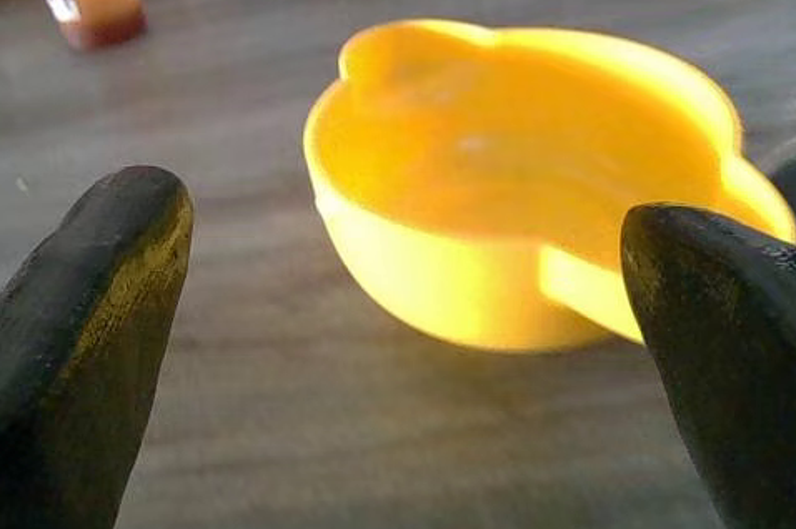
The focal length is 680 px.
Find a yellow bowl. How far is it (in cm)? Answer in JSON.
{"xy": [482, 158], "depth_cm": 22.7}
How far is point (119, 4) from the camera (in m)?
0.409
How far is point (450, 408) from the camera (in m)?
0.171
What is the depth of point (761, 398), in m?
0.070
